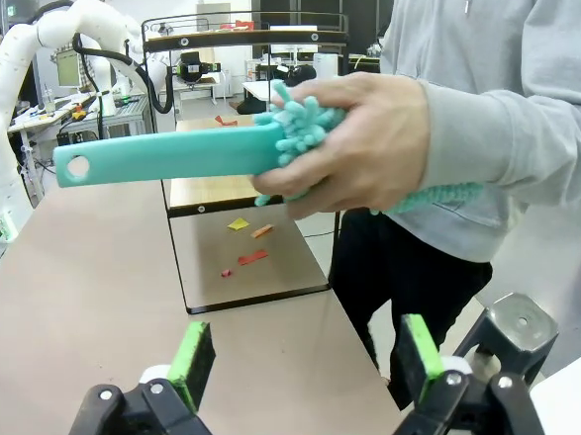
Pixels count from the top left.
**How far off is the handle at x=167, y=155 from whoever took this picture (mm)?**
223 mm

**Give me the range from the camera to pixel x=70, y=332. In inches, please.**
16.1 in

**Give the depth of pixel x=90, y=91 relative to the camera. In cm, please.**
286.7 cm

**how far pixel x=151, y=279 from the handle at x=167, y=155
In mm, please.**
351 mm

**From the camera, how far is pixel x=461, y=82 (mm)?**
405 mm

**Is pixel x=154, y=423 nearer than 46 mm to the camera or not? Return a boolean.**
false

